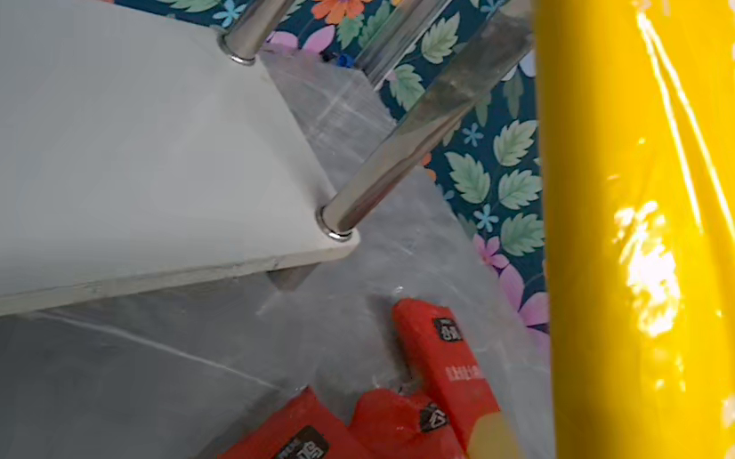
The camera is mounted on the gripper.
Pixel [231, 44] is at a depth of 0.50 metres.
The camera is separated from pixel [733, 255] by 0.13 metres.
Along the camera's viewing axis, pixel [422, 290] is 0.59 metres out.
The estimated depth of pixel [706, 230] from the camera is 0.13 metres.
